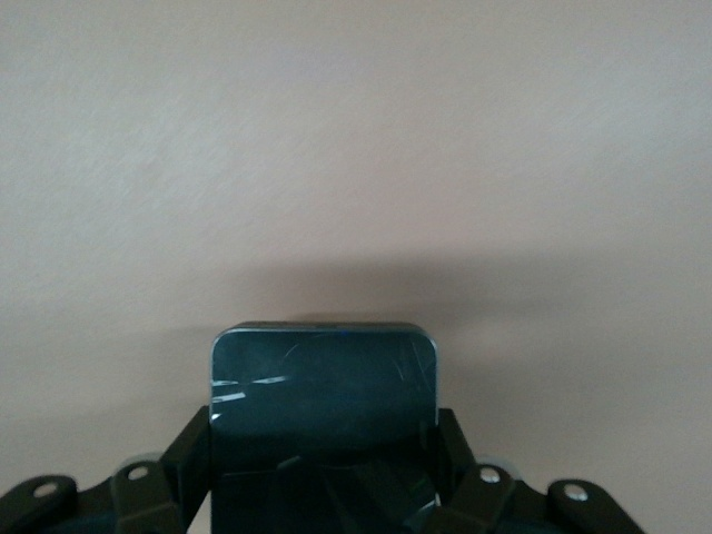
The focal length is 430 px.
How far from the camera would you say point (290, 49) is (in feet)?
0.592

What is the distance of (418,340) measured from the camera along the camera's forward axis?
136 mm

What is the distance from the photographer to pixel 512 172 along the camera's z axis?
19.6 cm

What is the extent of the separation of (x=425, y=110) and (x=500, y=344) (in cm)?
11.3

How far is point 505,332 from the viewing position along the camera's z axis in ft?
0.666

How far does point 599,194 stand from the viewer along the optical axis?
0.201m

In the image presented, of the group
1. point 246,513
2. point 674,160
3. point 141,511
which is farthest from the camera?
point 674,160

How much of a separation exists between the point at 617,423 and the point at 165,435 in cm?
21.7

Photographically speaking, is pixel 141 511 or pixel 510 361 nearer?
pixel 141 511

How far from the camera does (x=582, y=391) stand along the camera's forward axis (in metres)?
0.210

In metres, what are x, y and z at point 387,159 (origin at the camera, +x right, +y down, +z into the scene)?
(0.013, -0.048, 0.189)

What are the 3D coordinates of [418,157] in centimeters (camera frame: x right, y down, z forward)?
(2.7, -4.9, 19.1)

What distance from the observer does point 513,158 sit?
195 mm

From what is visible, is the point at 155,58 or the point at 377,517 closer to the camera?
the point at 377,517

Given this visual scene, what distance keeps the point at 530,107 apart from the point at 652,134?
0.062 metres

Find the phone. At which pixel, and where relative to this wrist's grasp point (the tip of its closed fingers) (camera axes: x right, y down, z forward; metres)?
[324, 383], offset (0.000, -0.024, -0.028)

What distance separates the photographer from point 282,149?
7.25 inches

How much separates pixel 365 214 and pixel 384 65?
6.5 centimetres
